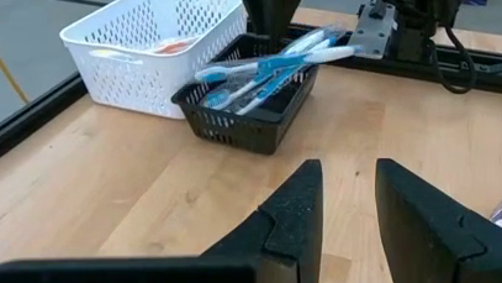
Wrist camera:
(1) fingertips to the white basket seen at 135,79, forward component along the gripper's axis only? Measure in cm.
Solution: 29.2 cm ahead.
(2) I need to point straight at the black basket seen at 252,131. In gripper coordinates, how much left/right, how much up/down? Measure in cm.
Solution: The gripper should go 6.4 cm left and 9.8 cm down.
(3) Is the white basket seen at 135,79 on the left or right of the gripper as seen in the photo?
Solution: Left.
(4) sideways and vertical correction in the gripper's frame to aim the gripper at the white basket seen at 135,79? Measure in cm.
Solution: Go 18.8 cm left and 6.1 cm down.
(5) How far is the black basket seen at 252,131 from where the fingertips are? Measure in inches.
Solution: 10.7 in, roughly.
